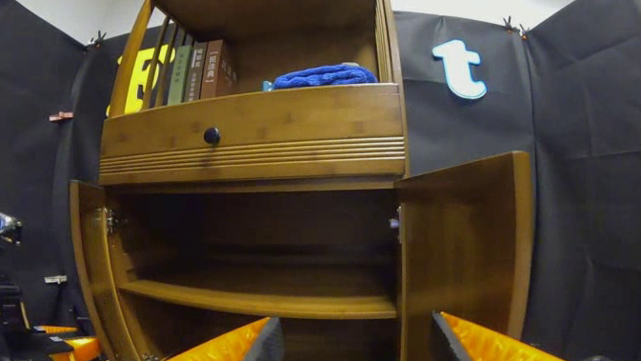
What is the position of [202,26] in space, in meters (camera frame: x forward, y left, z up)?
(0.720, 0.347, 0.493)

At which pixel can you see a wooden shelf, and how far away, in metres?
(262, 298), 0.499 metres

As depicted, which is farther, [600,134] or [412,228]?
[600,134]

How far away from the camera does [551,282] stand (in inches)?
30.82

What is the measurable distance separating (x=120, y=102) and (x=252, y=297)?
19.53 inches

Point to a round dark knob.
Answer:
[210, 135]

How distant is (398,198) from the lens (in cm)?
41.3

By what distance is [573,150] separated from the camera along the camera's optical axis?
2.418 ft

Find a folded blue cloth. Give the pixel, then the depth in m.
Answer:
(321, 76), 0.528 m

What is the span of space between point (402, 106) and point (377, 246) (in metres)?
0.488

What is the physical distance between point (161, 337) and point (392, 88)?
74.3 cm

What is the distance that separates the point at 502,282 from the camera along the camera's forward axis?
143mm

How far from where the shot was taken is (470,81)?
0.964 metres

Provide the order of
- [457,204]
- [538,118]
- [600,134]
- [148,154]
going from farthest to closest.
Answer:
1. [538,118]
2. [600,134]
3. [148,154]
4. [457,204]

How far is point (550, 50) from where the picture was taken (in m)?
0.808

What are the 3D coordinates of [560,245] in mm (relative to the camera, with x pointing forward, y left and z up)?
(774, -802, -251)

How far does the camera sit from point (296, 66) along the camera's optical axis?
83.5 centimetres

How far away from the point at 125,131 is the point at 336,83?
1.281 ft

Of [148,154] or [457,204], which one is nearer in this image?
[457,204]

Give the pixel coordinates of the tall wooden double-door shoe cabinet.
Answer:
(256,212)

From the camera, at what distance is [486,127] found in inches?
37.24
